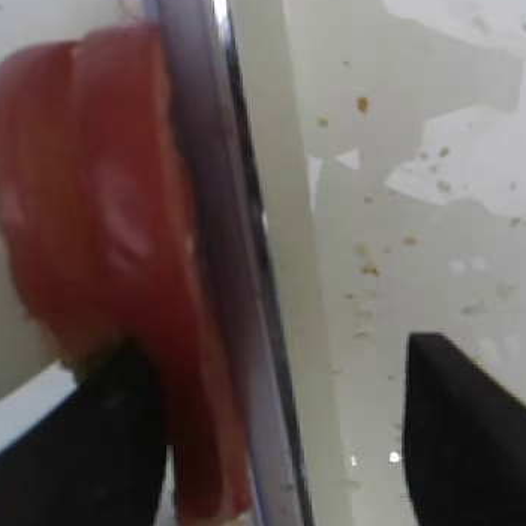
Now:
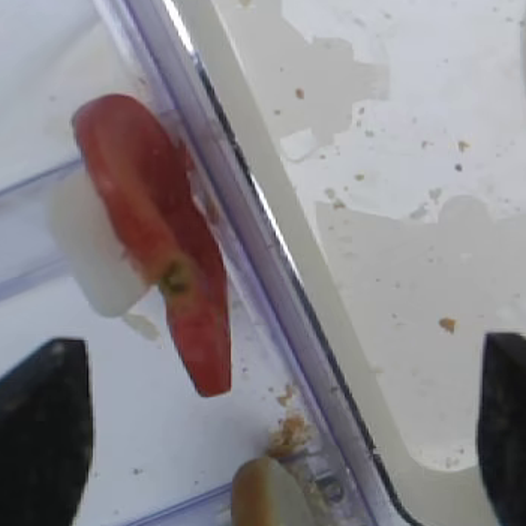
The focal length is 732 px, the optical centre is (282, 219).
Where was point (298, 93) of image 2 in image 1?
[361, 103]
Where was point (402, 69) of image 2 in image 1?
[522, 111]
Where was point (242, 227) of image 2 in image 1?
[226, 266]
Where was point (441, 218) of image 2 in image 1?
[503, 322]
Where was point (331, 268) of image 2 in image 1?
[333, 347]
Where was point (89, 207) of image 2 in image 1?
out of view
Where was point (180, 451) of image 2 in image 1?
hidden
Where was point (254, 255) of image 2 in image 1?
[232, 306]
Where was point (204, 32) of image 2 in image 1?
out of view
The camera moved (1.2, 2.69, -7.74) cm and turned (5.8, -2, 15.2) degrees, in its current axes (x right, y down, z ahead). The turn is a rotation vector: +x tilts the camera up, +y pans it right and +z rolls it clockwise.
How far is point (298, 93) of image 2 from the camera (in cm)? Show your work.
Same point in image 1: (361, 103)
Lens distortion: small
Without the rotation = (361, 103) rotated by (-5.8, 2, -15.2) degrees = (362, 157)
Parallax in x = 362 - 298 = 64 px
Pixels from centre = 362 - 282 = 80 px
Depth = (focal length · move right - pixels from centre · move ahead) / parallax = (732 · 1.2 - 80 · (-7.74)) / 64 = (878.4 - (-619.2)) / 64 = 1497.6 / 64 = 23.4 cm
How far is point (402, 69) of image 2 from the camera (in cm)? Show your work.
Same point in image 1: (522, 111)
Lens distortion: small
Without the rotation = (522, 111) rotated by (-5.8, 2, -15.2) degrees = (520, 122)
Parallax in x = 520 - 402 = 118 px
Pixels from centre = 520 - 282 = 238 px
Depth = (focal length · move right - pixels from centre · move ahead) / parallax = (732 · 1.2 - 238 · (-7.74)) / 118 = (878.4 - (-1842.12)) / 118 = 2720.52 / 118 = 23.1 cm
